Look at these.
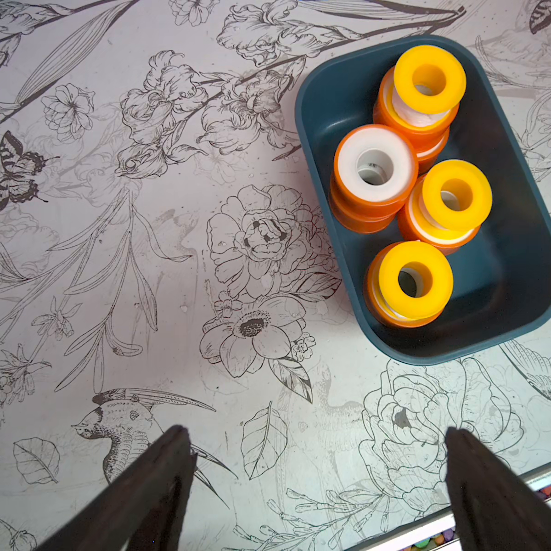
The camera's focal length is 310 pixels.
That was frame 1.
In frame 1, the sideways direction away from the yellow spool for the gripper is left.
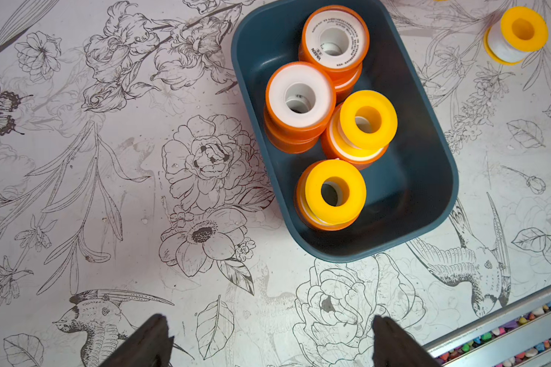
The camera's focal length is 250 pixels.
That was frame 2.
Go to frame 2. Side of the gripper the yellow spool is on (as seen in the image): right
